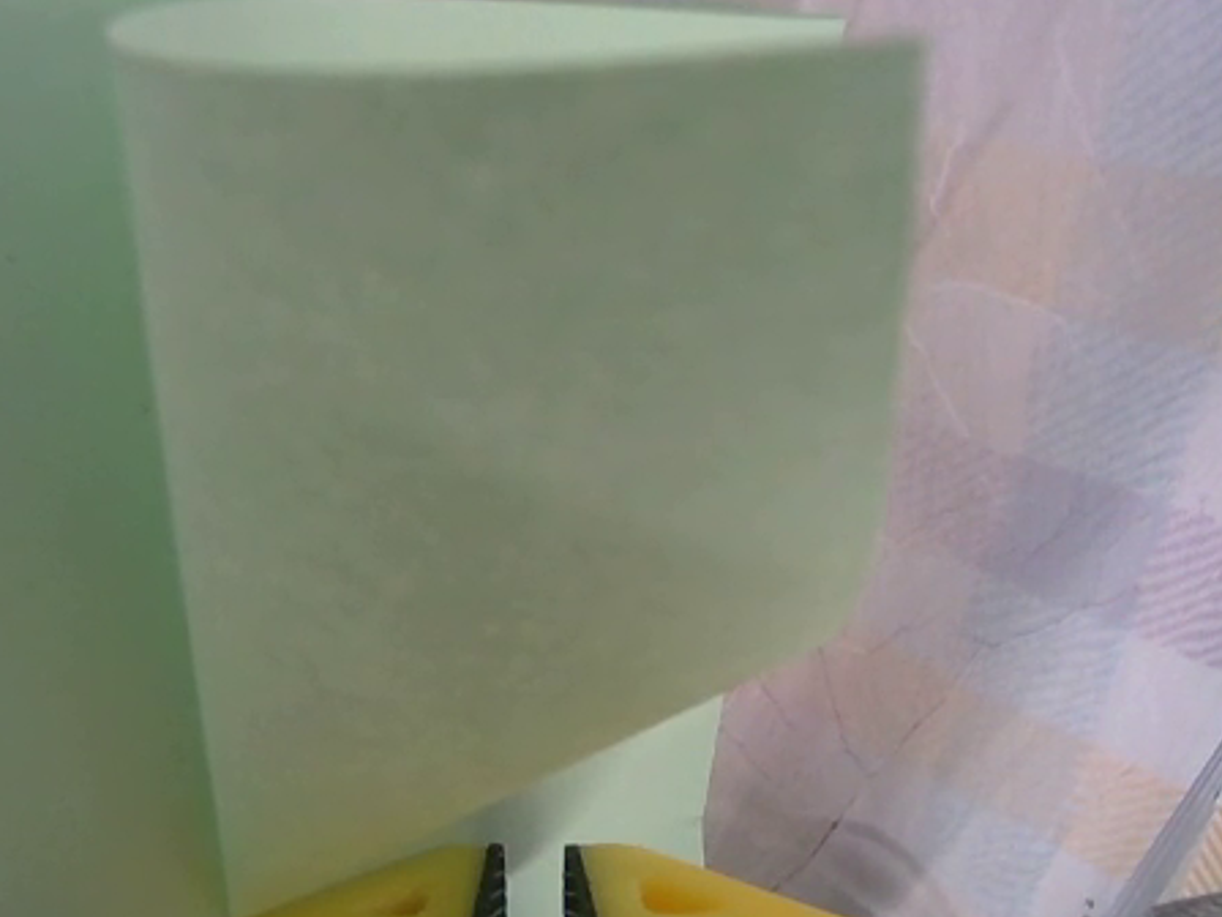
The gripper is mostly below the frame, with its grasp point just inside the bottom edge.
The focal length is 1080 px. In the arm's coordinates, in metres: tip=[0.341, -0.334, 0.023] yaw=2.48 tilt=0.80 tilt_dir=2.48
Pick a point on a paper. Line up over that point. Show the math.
Paper: pixel (481, 432)
Spot straight below the gripper: (497, 873)
Gap right in the picture ~ -0.003 m
Gap up in the picture ~ 0.045 m
Picture right, in the arm's axes = (cos(yaw), sin(yaw)) = (cos(2.48), sin(2.48)) = (-0.789, 0.614)
Picture up, in the arm's axes = (-sin(yaw), cos(yaw)) = (-0.614, -0.789)
Move = gap right * picture right + gap up * picture up = -0.003 * (-0.789, 0.614) + 0.045 * (-0.614, -0.789) = (-0.025, -0.037) m
New position = tip + move = (0.341, -0.334) + (-0.025, -0.037) = (0.316, -0.371) m
Distance to move = sqrt((-0.025)**2 + (-0.037)**2) = 0.045 m
Lined up to begin with (within 0.02 m)? 0.045 >= 0.02, so no
